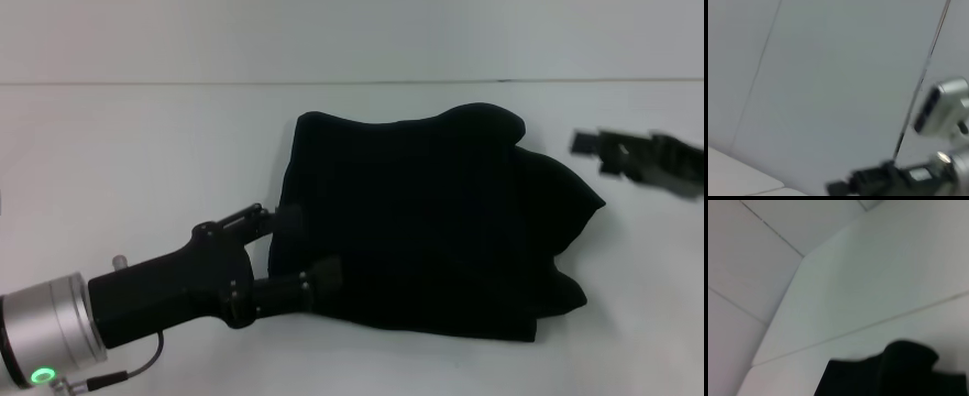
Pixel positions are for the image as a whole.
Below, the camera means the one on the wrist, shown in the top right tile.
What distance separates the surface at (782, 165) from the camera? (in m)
0.956 m

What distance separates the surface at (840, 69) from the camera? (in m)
0.922 m

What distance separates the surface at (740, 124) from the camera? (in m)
0.999 m

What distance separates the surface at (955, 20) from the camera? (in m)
0.848 m

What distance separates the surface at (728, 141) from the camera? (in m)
1.006 m

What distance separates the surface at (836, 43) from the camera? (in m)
0.929 m

